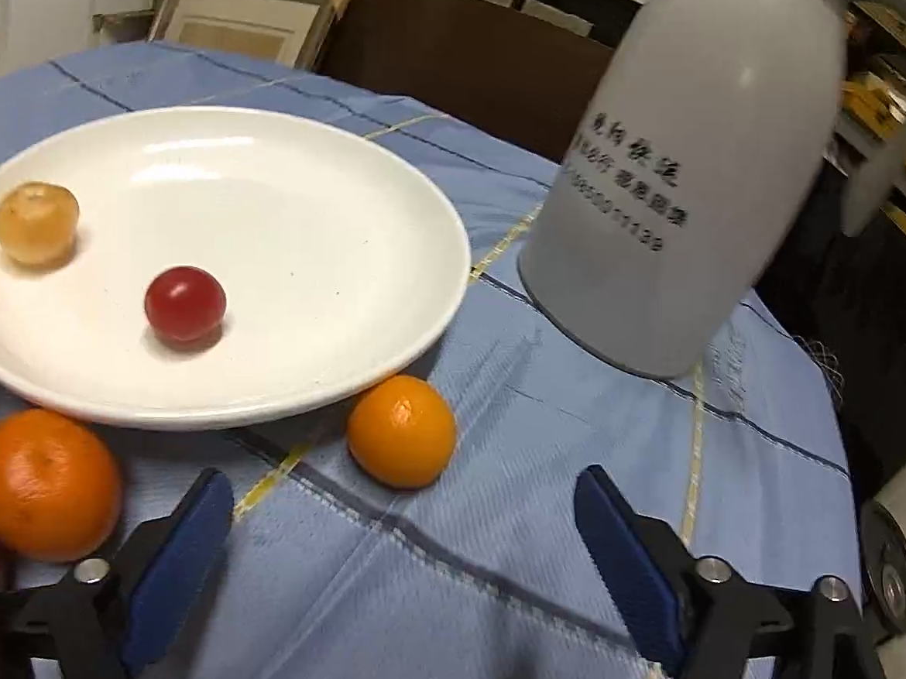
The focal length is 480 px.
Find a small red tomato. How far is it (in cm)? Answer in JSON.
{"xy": [186, 304], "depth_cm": 15.5}
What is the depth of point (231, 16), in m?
1.00
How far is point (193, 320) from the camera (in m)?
0.16
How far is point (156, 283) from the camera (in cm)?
15.5
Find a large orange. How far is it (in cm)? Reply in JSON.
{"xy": [48, 482], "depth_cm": 9.3}
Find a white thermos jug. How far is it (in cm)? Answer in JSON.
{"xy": [712, 165], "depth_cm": 17.3}
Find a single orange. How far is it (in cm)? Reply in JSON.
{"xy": [400, 432], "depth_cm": 14.8}
